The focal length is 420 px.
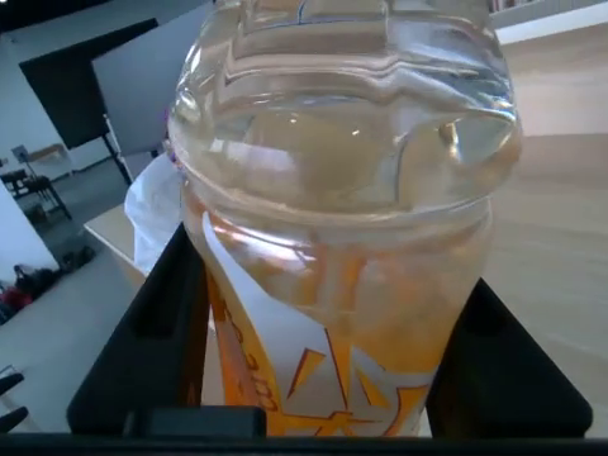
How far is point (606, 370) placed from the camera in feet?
0.95

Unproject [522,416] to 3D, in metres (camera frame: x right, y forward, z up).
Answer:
(0.035, 0.068, -0.030)

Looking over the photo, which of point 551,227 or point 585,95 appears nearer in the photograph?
point 551,227

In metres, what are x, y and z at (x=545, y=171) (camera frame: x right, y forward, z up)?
(0.297, 0.530, 0.070)

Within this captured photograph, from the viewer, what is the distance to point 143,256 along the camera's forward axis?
26.68 inches

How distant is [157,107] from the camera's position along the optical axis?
108.7cm

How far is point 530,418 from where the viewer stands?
0.223ft

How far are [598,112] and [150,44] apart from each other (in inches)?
36.69

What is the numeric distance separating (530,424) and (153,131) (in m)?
1.22

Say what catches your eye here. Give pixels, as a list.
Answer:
- orange drink bottle (346, 253)

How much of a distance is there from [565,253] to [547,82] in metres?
0.30

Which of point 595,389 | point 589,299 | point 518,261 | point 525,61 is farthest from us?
point 525,61

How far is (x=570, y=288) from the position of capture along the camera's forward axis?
14.20 inches

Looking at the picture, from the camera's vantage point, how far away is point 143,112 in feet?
3.71

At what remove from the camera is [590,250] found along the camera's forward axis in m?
0.39

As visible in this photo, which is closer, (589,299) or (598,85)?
(589,299)

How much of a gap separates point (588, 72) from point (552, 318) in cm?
36.3

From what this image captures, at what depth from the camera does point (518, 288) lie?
38.0 cm
